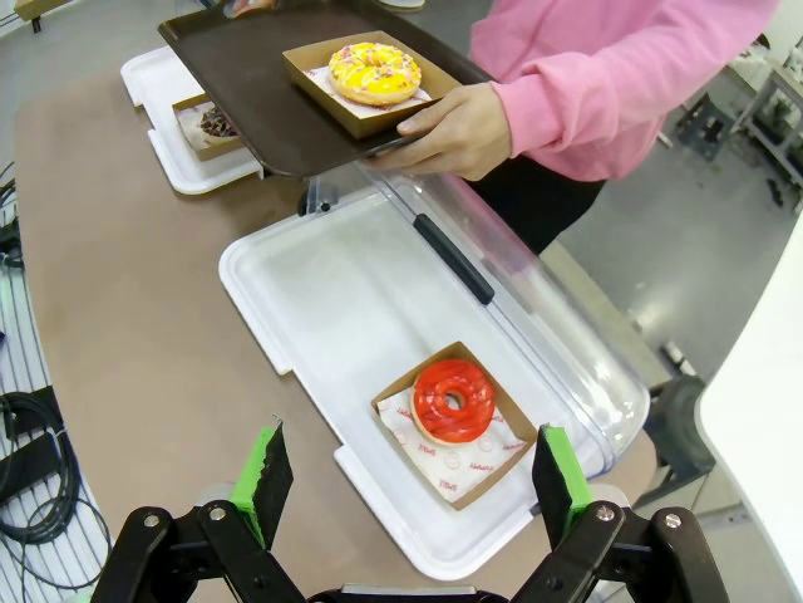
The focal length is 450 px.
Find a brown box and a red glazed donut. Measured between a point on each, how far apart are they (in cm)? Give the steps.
Brown box: at (520, 423), depth ≈ 48.4 cm
Red glazed donut: at (458, 380), depth ≈ 47.9 cm
Difference across the image ≈ 8.8 cm
Depth difference = 48.4 - 47.9 = 0.5 cm
Distance = √(difference across the image² + depth difference²) = √(8.8² + 0.5²) = 8.8 cm
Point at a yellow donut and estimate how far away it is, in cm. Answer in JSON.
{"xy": [372, 74], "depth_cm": 39.1}
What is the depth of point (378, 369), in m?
0.51
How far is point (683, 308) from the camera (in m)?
1.97
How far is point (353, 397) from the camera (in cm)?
48.5
